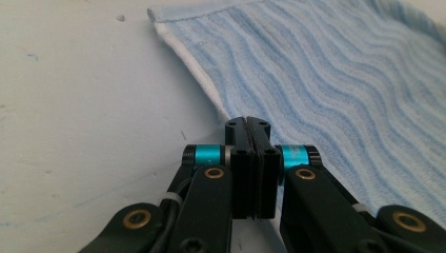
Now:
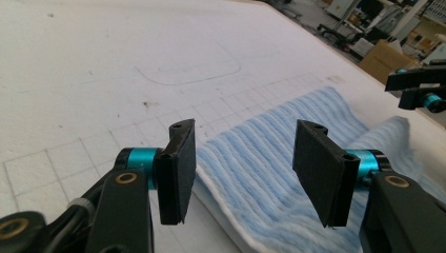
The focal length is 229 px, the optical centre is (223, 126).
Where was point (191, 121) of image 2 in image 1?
on the gripper
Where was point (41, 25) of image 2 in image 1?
[109, 41]
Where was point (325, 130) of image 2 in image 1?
on the gripper
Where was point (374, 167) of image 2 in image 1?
on the gripper
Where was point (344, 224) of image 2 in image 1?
on the gripper
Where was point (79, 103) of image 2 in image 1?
hidden
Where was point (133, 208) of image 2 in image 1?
on the gripper
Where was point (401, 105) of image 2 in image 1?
out of view
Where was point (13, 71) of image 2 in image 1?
[68, 147]
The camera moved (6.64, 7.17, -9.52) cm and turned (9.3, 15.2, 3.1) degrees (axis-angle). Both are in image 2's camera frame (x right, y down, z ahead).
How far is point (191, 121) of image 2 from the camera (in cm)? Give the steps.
Match in image 1: it moves with the camera, so can't triangulate
Depth by eye: about 10.3 cm
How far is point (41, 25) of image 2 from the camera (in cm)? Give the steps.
Match in image 1: (109, 41)
Lens distortion: small
Corrected for the turn = (109, 41) rotated by (-9.3, -15.2, -3.1) degrees = (23, 78)
Shift in y = 78 - 25 = 53 px
Pixels from centre = 78 - 126 = -48 px
Depth = (focal length * move down - pixels from centre * move ahead) / shift = (229 * 7.17 - (-48) * (-9.52)) / 53 = (1641.93 - 456.96) / 53 = 1184.97 / 53 = 22.4 cm
